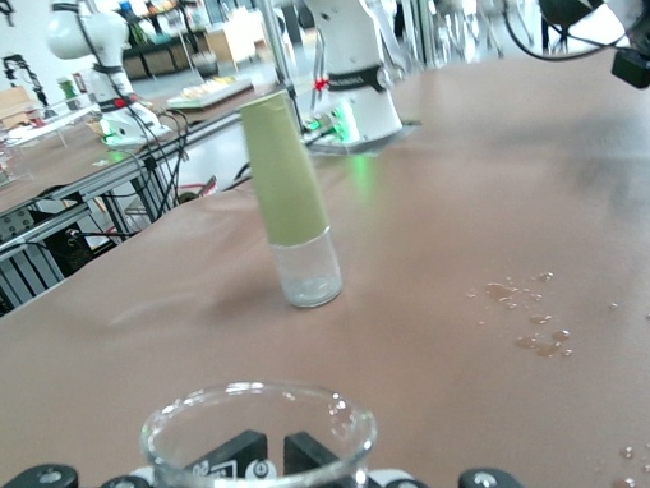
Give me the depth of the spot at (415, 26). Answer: Its depth is about 1.598 meters.
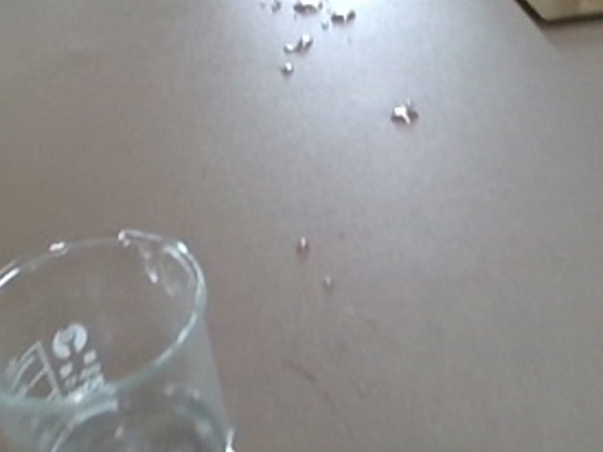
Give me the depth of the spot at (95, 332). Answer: Its depth is about 0.185 meters.
